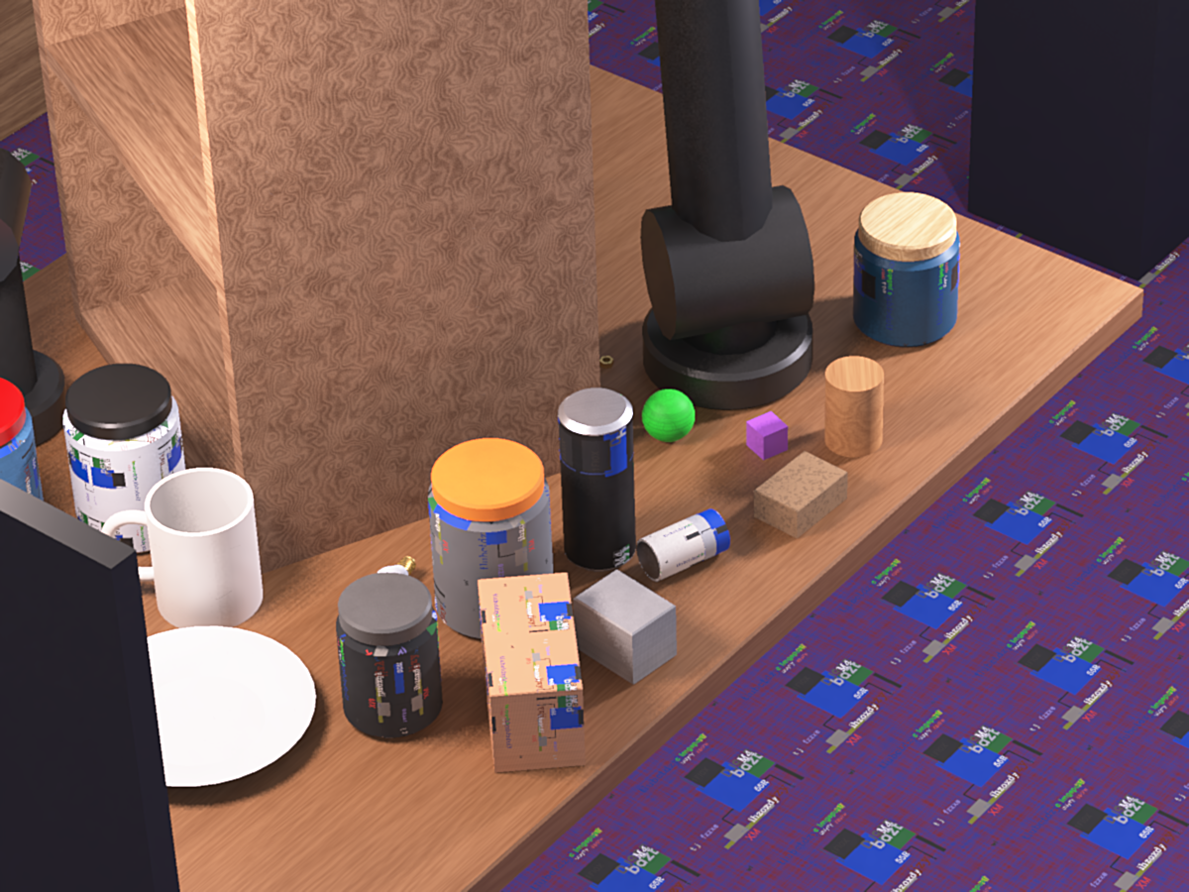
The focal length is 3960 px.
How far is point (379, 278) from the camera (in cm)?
279.0
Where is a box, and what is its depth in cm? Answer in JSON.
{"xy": [800, 495], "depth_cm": 290.6}
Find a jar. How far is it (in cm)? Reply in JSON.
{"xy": [120, 443], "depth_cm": 284.8}
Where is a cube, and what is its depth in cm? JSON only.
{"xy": [767, 435], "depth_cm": 296.9}
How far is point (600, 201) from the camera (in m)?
3.255
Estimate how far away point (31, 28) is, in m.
4.897
